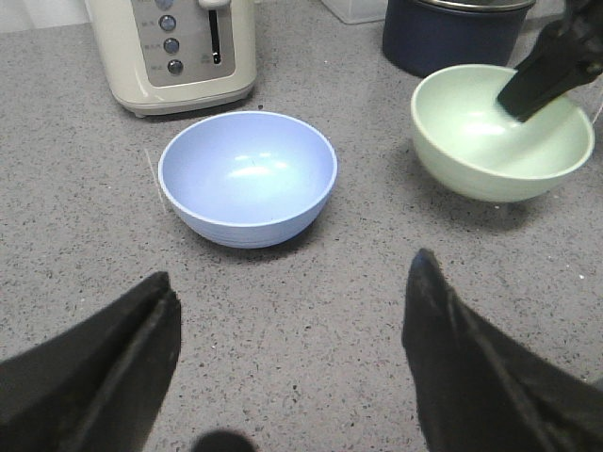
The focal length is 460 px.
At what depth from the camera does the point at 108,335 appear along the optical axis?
8.0 cm

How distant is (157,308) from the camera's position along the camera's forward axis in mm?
97

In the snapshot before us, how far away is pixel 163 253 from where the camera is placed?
0.36 metres

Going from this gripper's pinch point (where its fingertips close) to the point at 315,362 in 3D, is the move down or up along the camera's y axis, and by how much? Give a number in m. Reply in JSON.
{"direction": "down", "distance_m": 0.067}

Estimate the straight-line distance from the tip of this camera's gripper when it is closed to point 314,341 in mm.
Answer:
202

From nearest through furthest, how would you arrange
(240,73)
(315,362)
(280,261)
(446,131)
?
(315,362) < (280,261) < (446,131) < (240,73)

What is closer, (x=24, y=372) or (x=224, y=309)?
(x=24, y=372)

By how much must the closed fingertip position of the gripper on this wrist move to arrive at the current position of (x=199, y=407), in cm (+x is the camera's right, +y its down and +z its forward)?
(-6.1, 8.6, 16.2)

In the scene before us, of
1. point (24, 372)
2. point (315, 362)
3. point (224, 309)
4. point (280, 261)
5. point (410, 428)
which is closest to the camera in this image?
point (24, 372)

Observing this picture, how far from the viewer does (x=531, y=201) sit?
16.03 inches

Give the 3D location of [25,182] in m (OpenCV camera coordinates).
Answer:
(-0.242, -0.022, 0.411)

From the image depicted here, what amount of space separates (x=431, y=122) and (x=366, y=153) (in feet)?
0.23

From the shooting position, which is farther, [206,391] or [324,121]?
[324,121]

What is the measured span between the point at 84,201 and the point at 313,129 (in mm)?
203

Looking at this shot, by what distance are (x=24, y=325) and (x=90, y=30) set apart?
0.44 metres

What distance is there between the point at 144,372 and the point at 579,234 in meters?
0.39

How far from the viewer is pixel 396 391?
28.8 cm

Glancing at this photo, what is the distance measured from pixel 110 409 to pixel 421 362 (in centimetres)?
6.7

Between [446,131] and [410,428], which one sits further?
[446,131]

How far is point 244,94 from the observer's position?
489 millimetres

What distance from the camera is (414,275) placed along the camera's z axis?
11.6 cm

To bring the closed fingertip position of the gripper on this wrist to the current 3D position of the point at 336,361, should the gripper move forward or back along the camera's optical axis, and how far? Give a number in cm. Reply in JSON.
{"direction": "forward", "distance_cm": 18.4}

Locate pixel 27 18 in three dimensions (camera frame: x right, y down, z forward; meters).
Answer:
(-0.353, -0.243, 0.603)

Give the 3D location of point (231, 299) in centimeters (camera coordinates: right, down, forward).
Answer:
(-5.0, 6.6, 33.1)

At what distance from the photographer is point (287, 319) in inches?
12.64

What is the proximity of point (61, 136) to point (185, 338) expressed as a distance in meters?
0.27

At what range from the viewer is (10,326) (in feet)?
1.02
